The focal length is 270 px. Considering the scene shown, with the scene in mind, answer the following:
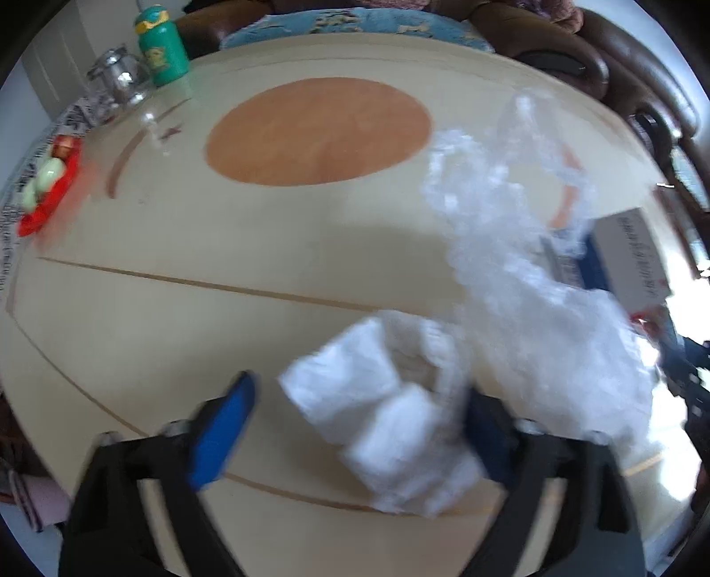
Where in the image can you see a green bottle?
(162, 44)

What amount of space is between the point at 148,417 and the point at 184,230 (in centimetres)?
12.6

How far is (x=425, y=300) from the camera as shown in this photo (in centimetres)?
13.7

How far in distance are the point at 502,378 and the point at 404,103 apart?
0.246 m

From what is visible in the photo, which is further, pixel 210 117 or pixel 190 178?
pixel 210 117

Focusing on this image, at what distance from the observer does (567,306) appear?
0.079m

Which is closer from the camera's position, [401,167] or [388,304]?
[388,304]

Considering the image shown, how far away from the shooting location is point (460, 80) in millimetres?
239

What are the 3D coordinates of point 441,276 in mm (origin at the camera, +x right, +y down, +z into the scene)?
(49, -12, 142)

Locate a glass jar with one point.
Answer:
(117, 80)

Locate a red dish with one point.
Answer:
(44, 195)

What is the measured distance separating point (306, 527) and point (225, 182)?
225mm

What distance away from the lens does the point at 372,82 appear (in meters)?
0.229

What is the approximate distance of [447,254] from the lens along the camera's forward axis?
0.147 m

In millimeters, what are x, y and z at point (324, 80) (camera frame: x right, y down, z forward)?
(-32, -250, 235)

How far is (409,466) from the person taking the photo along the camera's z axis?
0.083 metres

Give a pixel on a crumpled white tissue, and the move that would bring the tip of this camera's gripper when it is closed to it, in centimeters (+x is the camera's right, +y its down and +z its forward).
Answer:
[381, 412], offset (1.0, 0.2, -4.8)

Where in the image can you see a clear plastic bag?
(532, 284)

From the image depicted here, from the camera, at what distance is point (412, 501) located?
0.270ft

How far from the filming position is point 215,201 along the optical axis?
0.554 feet

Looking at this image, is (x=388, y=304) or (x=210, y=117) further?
(x=210, y=117)

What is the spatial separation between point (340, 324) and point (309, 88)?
25.9 cm
